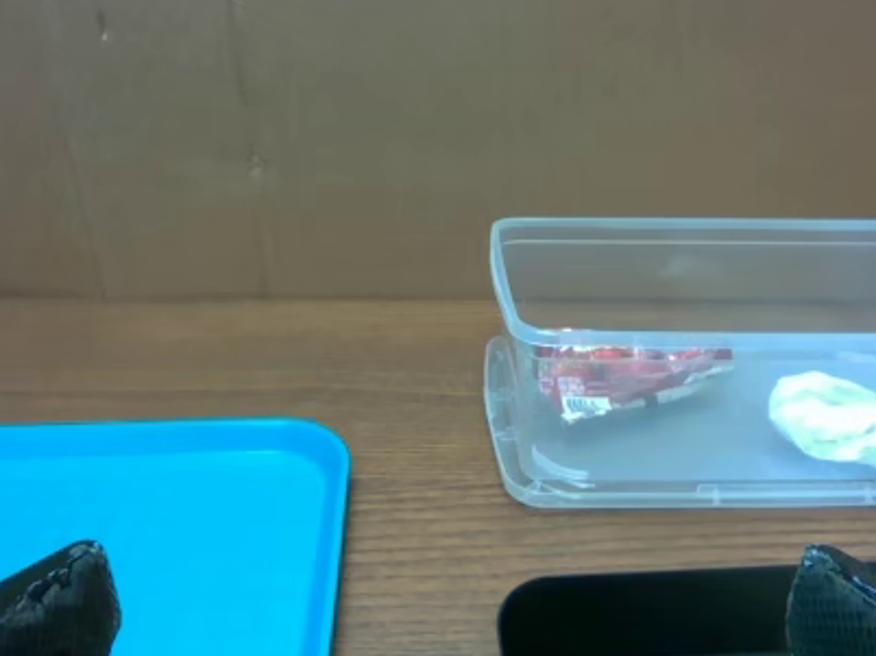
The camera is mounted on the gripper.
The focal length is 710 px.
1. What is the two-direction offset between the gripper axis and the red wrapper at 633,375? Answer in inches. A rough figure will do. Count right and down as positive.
4, 4
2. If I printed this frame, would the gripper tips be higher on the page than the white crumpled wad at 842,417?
no
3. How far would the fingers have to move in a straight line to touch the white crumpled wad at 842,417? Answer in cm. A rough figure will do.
35
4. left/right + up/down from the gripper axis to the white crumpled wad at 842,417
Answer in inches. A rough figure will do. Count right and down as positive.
8, 5
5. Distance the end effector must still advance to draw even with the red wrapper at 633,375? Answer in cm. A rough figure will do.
24
